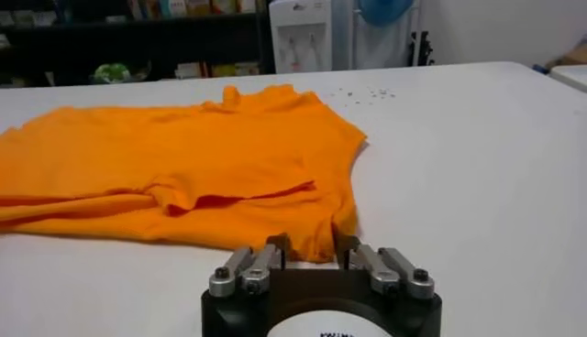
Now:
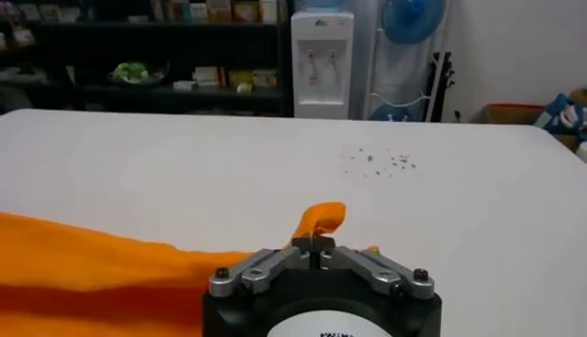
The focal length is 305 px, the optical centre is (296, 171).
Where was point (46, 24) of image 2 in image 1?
[21, 28]
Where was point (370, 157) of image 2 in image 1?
[350, 94]
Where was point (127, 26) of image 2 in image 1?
[104, 25]
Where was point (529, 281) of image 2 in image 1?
[510, 162]
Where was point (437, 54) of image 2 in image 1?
[414, 33]
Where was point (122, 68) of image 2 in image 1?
[103, 69]
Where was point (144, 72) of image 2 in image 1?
[125, 72]
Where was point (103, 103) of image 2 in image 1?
hidden
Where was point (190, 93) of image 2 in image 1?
hidden
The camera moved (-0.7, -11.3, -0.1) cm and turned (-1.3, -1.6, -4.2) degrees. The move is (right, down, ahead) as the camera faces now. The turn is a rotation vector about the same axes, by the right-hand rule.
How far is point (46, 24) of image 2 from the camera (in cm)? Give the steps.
Same point in image 1: (21, 28)
Lens distortion: small
Corrected for the turn = (21, 28) rotated by (1.3, 1.6, 4.2) degrees = (44, 4)
Shift in y = 4 − 24 = -20 px
Pixels from centre = 4 − 171 = -167 px
Depth = (focal length × move down − pixels from centre × move ahead) / shift = (305 × (-11.3) − (-167) × (-0.1)) / (-20) = (-3446.5 − 16.7) / (-20) = -3463.2 / (-20) = 173.2 cm
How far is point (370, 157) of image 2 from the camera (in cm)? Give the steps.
Same point in image 1: (350, 94)
Lens distortion: small
Corrected for the turn = (350, 94) rotated by (1.3, 1.6, 4.2) degrees = (365, 91)
Shift in y = 91 − 157 = -66 px
Pixels from centre = 91 − 171 = -80 px
Depth = (focal length × move down − pixels from centre × move ahead) / shift = (305 × (-11.3) − (-80) × (-0.1)) / (-66) = (-3446.5 − 8) / (-66) = -3454.5 / (-66) = 52.3 cm
